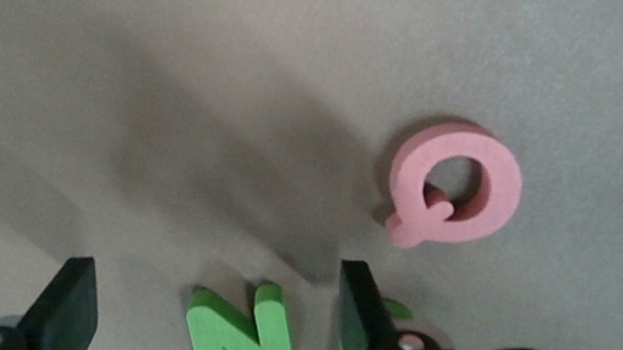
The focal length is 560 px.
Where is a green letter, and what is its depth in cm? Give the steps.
Location: (223, 333)
Edge pixels: (192, 340), (288, 334)
Span in pixels = √((288 − 192)² + (340 − 334)²) = 96 px
True span ≈ 2.9 cm
Distance from the camera = focal length × true span ÷ span in pixels = 560 × 2.9 ÷ 96 = 16.9 cm
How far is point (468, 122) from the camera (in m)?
0.146
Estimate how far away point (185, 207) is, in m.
0.160
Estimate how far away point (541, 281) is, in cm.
15.8
